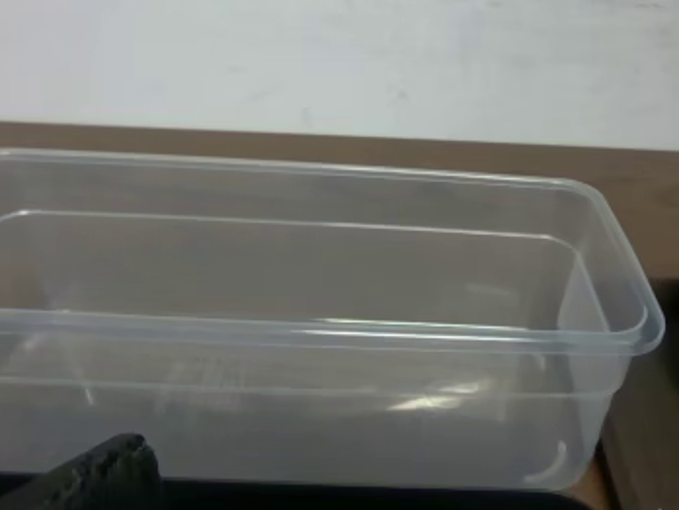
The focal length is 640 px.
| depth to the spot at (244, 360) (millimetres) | 238 |
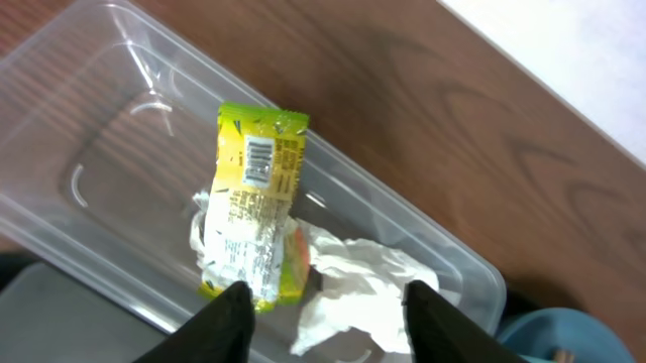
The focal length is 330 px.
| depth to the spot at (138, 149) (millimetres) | 263 |
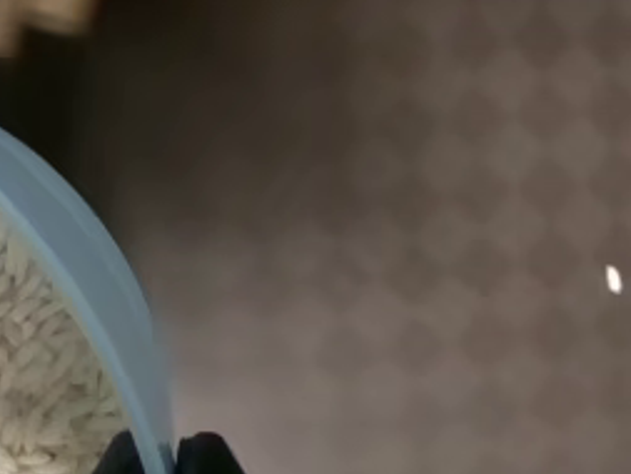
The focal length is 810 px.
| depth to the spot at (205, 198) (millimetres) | 182 |
